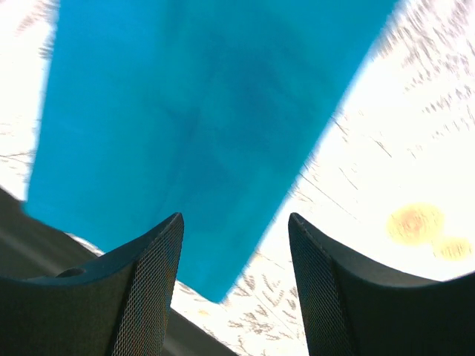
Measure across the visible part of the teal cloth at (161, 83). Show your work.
Real span ≈ 19.7 cm
Edges: (57, 34), (308, 154)
Span in pixels = √((308 - 57)² + (154 - 34)²) = 278 px
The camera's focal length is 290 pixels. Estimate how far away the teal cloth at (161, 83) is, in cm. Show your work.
Depth = focal length × real span / span in pixels = 290 × 19.7 / 278 = 20.6 cm
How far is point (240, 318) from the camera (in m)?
0.301
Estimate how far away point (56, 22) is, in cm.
19.9
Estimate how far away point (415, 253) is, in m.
0.237
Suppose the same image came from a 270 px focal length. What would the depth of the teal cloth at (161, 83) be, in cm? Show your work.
Depth = focal length × real span / span in pixels = 270 × 19.7 / 278 = 19.1 cm
